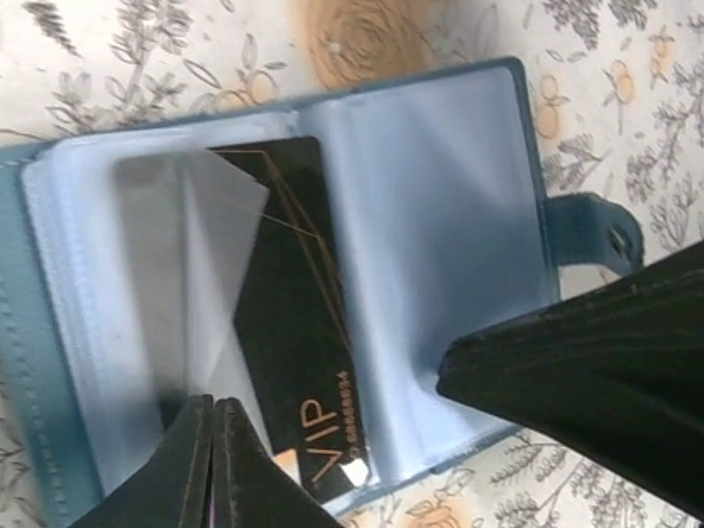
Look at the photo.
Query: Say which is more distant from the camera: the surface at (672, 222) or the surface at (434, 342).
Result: the surface at (672, 222)
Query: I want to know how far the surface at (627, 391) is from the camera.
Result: 0.17 metres
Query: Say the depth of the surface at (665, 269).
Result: 0.17 metres
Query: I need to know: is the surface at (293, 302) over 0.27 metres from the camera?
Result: no
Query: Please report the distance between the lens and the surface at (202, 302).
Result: 0.15 metres
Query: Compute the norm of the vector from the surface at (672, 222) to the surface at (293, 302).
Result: 0.19 metres
